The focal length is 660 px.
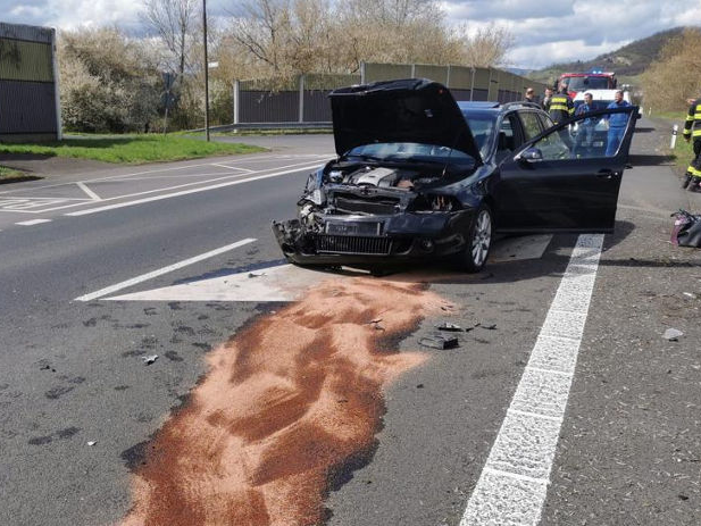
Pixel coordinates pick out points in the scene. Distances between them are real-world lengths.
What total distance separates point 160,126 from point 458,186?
35.2 meters

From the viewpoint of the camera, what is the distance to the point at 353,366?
428 cm

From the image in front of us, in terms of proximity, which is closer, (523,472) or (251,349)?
(523,472)

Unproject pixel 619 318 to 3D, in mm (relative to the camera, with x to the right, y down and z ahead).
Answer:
(2148, 444, 5330)

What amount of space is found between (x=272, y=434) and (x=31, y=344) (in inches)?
86.3

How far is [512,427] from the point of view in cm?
350

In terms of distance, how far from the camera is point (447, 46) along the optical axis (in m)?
57.2

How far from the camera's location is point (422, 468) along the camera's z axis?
10.1ft

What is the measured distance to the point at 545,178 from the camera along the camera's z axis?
23.5 ft

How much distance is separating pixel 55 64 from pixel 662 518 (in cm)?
2560

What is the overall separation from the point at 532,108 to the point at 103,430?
697 cm

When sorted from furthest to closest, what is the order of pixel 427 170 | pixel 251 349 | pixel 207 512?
pixel 427 170 → pixel 251 349 → pixel 207 512

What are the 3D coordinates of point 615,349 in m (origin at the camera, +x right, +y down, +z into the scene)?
(1.84, 0.60, 4.65)

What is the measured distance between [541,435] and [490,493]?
643mm

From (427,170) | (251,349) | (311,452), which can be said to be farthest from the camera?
(427,170)

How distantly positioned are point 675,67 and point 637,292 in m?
54.1

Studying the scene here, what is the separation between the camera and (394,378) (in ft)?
13.4

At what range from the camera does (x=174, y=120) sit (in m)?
40.5

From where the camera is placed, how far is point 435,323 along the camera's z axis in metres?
5.16

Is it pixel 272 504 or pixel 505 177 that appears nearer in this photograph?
pixel 272 504

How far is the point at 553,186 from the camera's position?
23.6 feet

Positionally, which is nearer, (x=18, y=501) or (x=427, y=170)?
(x=18, y=501)

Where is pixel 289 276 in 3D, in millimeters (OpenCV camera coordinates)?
(-609, 135, 6497)
